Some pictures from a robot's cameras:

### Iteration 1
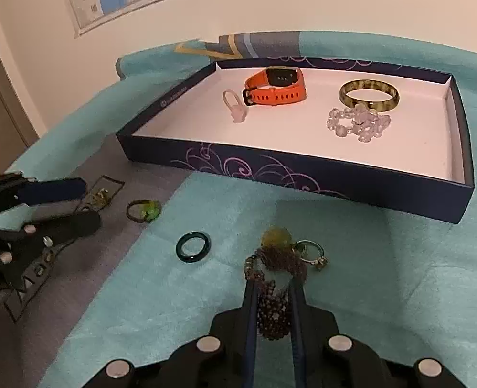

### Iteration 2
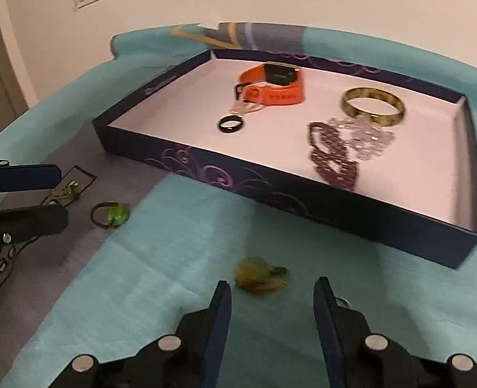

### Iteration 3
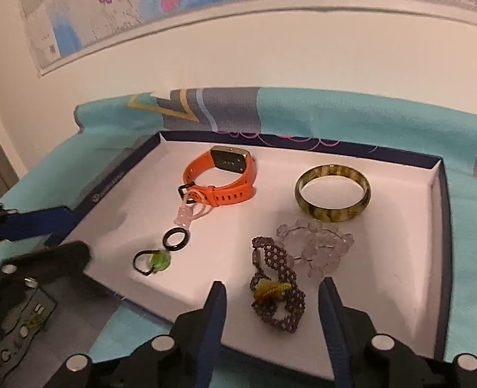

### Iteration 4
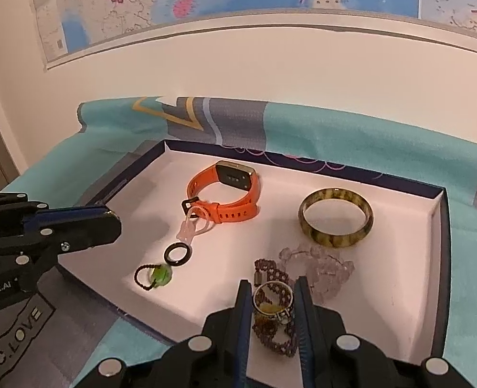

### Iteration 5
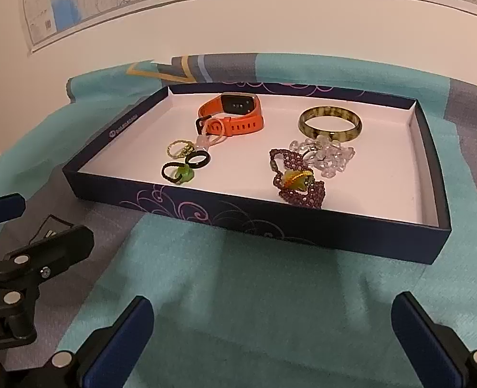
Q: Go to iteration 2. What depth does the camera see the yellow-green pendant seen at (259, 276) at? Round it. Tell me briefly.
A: About 14 cm.
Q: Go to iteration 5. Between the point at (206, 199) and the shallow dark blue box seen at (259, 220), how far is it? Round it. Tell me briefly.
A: It's about 3 cm.
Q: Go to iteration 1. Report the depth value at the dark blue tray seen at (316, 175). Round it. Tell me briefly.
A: 18 cm or so.
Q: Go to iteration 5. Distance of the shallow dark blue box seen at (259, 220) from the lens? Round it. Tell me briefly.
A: Its depth is about 17 cm.
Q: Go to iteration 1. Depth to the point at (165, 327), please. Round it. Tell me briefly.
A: Roughly 14 cm from the viewpoint.
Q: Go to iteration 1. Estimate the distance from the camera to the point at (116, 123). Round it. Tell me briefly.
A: The camera is 37 cm from the point at (116, 123).
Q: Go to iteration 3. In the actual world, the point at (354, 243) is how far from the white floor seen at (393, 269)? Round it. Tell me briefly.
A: I get 3 cm.
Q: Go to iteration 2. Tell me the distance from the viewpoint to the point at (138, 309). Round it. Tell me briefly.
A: 14 cm, roughly.
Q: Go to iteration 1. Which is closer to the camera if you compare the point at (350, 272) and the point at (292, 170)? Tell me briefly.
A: The point at (350, 272) is nearer.
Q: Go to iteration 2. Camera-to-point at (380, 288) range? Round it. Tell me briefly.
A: The point at (380, 288) sits about 13 cm away.
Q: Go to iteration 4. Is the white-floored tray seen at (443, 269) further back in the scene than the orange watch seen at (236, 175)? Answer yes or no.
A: No.
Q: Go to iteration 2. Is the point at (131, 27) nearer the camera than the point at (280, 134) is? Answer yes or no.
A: No.
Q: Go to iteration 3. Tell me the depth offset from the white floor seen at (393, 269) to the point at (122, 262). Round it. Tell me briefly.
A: About 6 cm.
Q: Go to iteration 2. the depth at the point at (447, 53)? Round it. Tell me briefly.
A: The depth is 25 cm.
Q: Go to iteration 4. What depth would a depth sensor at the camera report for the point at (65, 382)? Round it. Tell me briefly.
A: About 15 cm.
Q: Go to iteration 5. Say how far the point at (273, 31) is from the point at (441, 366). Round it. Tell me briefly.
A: Straight line: 40 cm.
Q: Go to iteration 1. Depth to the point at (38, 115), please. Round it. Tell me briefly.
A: 116 cm.
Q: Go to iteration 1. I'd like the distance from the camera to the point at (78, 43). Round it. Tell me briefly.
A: 66 cm from the camera.
